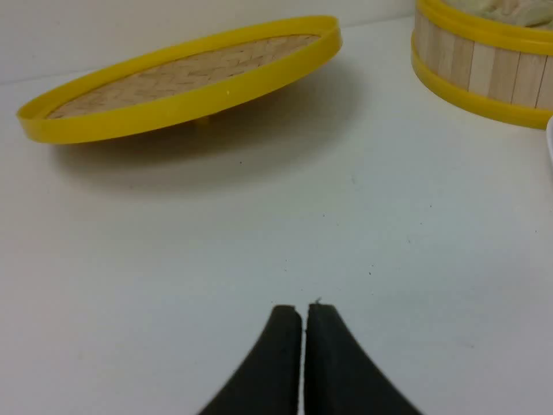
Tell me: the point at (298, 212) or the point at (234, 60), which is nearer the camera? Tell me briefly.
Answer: the point at (298, 212)
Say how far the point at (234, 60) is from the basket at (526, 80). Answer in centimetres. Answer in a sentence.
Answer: It comes to 24.7cm.
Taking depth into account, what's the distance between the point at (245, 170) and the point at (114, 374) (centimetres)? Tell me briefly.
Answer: Roughly 17.6cm.
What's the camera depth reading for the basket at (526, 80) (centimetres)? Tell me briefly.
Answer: About 36.9cm from the camera.
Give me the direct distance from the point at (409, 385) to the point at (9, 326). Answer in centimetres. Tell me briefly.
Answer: Around 22.4cm.
